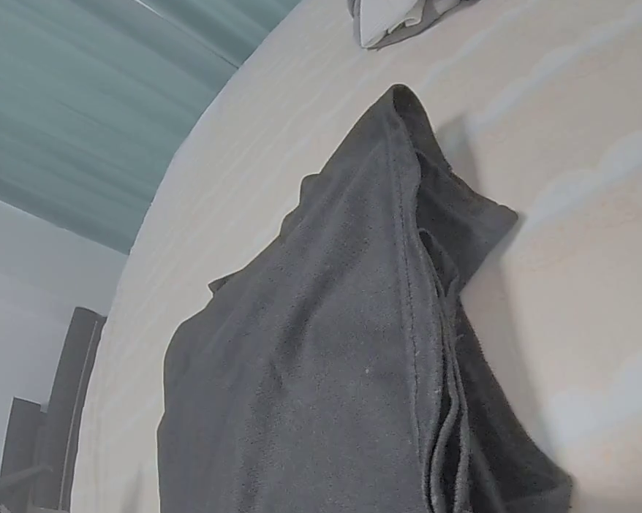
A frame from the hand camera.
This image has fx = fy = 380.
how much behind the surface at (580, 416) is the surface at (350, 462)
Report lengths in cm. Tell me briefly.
5.0 centimetres.

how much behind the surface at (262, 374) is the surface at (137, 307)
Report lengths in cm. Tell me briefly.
56.4 centimetres.

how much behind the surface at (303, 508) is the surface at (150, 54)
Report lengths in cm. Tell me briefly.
146.6 centimetres.

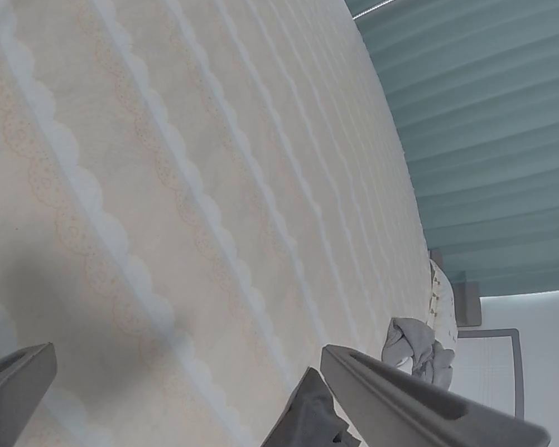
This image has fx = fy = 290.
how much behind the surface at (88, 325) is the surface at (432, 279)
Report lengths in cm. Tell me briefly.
126.1 centimetres.

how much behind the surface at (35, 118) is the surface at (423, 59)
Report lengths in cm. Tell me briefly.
117.3 centimetres.

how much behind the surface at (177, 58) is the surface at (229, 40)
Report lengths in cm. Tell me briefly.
6.3 centimetres.

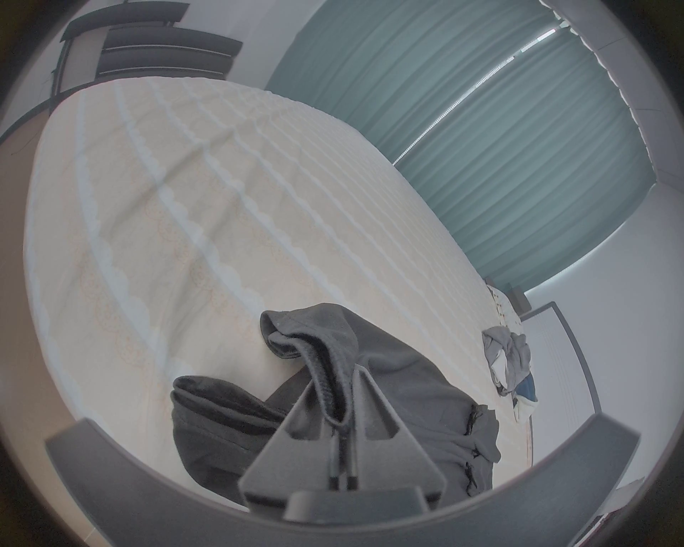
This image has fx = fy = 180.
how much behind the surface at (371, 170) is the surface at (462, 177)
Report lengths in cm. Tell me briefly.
57.3 centimetres.

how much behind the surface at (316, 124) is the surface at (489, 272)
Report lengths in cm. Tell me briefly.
89.9 centimetres.

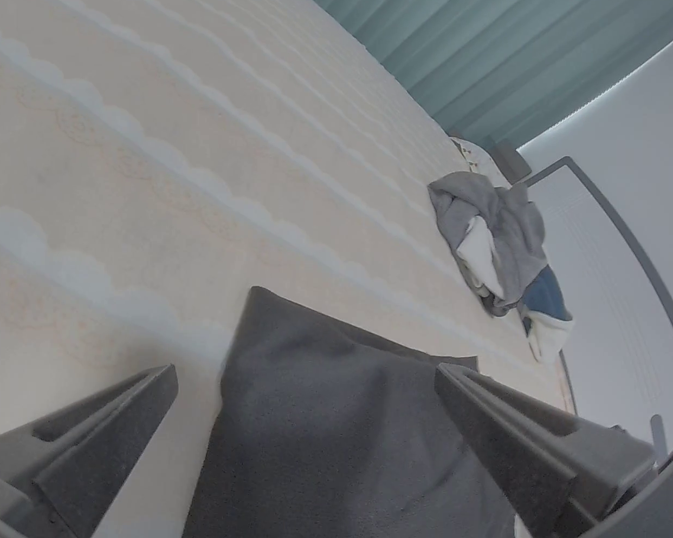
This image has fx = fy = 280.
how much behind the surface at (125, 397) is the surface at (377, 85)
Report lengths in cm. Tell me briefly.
53.4 centimetres.

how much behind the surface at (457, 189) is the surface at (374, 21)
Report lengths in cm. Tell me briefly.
59.8 centimetres.

